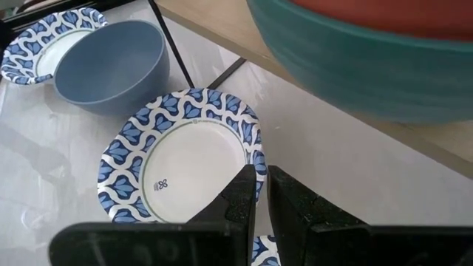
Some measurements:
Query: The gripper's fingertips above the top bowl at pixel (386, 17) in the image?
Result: nope
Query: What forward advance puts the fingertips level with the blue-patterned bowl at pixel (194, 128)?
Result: about 19.7 centimetres
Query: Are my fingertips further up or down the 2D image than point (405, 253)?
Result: up
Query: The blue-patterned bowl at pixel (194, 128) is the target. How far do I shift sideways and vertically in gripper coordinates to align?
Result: 7.1 centimetres left, 4.7 centimetres down
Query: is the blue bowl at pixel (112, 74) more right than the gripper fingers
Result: nope
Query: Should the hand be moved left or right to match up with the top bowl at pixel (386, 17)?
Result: right
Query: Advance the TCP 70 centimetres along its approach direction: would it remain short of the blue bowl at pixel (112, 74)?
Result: nope
